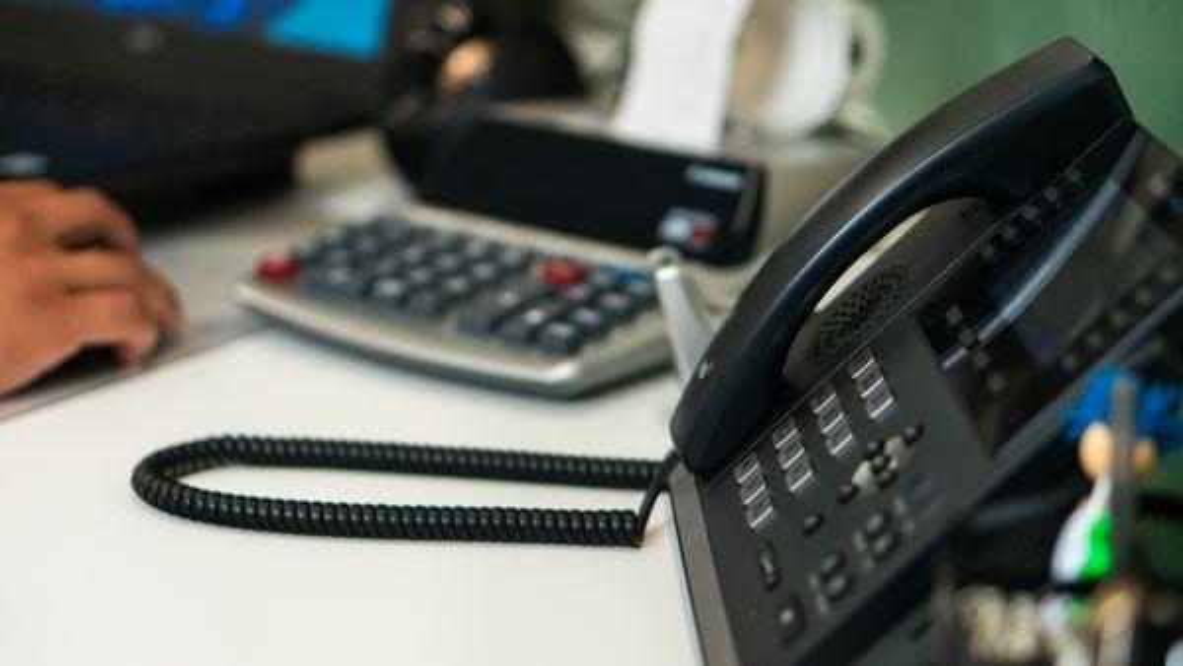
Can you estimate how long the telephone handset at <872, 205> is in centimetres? About 20.6cm
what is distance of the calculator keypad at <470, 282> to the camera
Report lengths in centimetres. About 112.2cm
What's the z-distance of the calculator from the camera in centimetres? About 111.3cm
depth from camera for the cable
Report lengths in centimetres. About 93.6cm
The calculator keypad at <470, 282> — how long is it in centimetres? About 18.0cm
